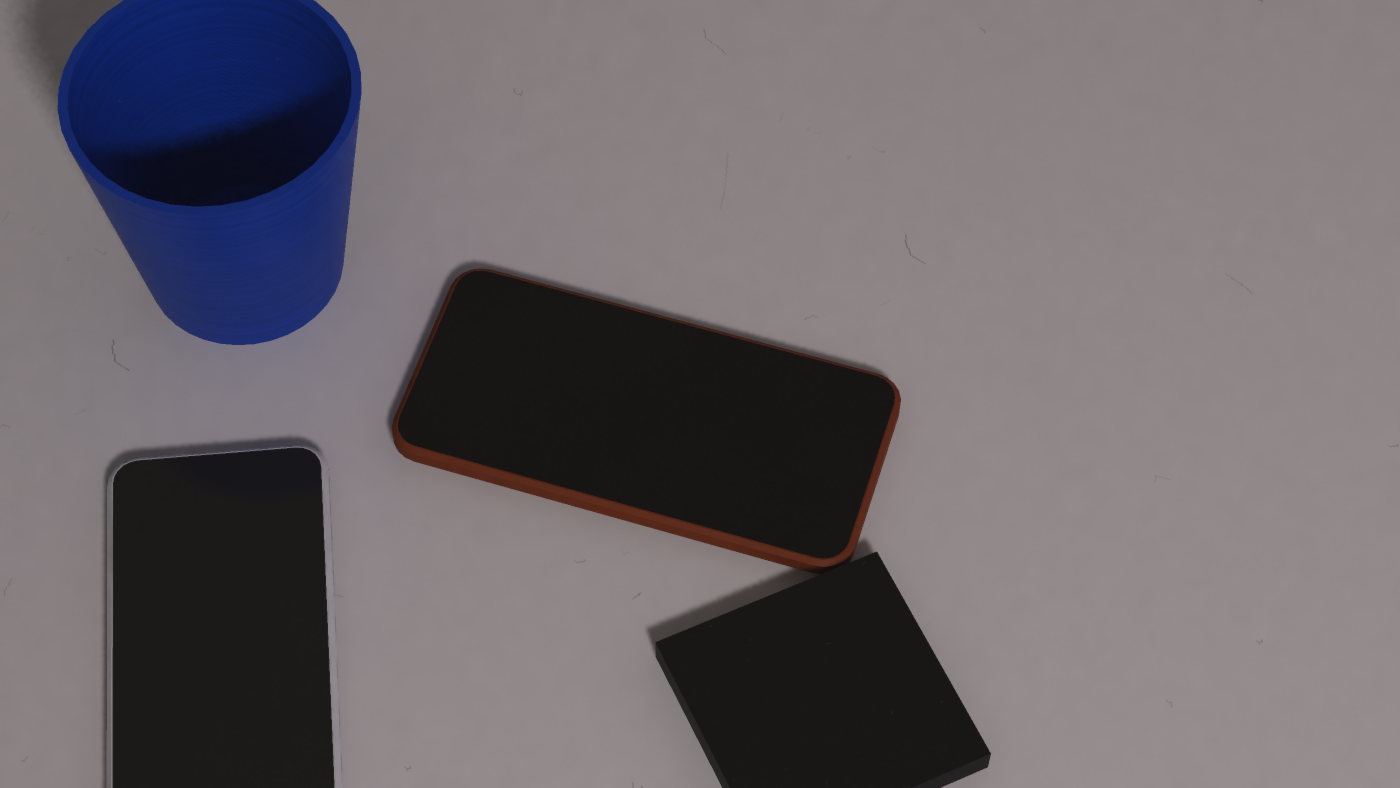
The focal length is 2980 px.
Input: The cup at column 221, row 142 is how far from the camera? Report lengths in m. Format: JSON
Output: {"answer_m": 0.970}
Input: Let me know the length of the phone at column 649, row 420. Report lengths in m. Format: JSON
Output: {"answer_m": 0.150}
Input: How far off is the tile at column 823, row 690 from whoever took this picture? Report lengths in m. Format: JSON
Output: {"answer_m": 0.885}
